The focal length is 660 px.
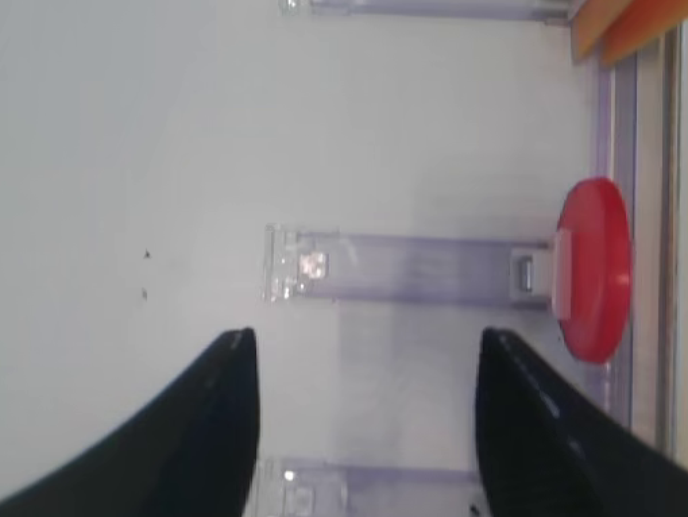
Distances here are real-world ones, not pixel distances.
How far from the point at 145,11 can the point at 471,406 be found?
271mm

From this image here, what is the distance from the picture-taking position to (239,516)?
0.110 metres

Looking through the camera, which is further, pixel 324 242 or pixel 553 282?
pixel 324 242

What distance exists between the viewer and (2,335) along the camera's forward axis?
1.159 ft

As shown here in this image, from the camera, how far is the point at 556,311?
302 millimetres

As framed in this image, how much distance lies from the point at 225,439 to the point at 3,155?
315 mm

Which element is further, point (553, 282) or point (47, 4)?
point (47, 4)

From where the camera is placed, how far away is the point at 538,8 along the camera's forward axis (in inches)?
13.46

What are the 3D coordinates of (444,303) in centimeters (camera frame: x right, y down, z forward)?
(5.2, 2.3, 34.4)

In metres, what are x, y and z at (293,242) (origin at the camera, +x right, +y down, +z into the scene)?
(-0.027, -0.009, 0.348)

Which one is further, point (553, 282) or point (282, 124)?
point (282, 124)

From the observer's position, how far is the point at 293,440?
34.7 cm

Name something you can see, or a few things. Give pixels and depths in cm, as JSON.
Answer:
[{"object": "table", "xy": [93, 153], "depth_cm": 35.3}]

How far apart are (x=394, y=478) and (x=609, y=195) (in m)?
0.176

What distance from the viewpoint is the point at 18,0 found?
0.356m

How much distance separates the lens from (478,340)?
0.344m

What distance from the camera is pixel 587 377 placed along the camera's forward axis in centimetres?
34.2

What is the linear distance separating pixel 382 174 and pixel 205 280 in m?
0.108
